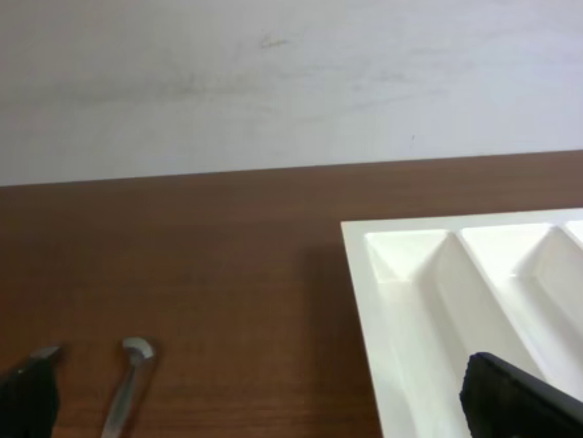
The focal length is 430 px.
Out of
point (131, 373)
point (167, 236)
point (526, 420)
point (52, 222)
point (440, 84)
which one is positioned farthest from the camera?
point (440, 84)

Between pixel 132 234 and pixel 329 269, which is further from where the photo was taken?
pixel 132 234

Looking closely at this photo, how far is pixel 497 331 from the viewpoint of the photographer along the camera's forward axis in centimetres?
28.7

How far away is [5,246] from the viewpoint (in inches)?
18.69

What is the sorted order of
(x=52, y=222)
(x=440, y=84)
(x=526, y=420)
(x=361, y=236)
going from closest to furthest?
(x=526, y=420)
(x=361, y=236)
(x=52, y=222)
(x=440, y=84)

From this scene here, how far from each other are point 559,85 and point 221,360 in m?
0.54

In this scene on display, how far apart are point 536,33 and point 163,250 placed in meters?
0.51

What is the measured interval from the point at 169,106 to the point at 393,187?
12.34 inches

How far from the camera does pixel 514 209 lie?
48.0cm

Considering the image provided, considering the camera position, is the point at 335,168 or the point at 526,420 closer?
the point at 526,420

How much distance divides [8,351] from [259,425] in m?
0.22

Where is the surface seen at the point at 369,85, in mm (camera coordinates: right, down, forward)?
(100, -173, 567)

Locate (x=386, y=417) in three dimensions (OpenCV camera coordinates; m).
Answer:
(0.048, 0.100, 0.217)

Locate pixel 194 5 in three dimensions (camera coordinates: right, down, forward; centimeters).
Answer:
(-11.8, -26.0, 51.9)

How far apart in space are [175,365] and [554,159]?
54.3cm

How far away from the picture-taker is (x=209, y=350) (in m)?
0.33

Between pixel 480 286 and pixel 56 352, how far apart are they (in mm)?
328

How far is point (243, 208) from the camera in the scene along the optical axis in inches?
20.54

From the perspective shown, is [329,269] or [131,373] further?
[329,269]

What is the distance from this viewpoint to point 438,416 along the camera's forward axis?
27.4 cm

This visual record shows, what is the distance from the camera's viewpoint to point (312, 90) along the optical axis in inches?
22.40

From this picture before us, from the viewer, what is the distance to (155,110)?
1.890ft

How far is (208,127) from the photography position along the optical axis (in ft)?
1.93
